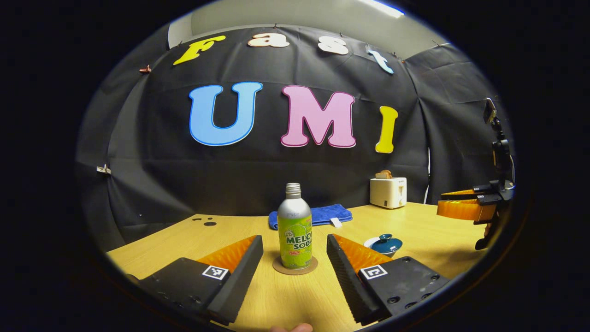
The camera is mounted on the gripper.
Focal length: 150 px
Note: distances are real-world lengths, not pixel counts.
| d(the spot at pixel (351, 204), the spot at pixel (305, 122)) | 427 millimetres |
| the spot at pixel (351, 204) distance from lens | 591 millimetres |
| distance from the spot at pixel (230, 223) to the spot at pixel (303, 279) | 330 millimetres |
| more remote of the spot at pixel (207, 207) and the spot at pixel (303, 279) | The spot at pixel (207, 207) |
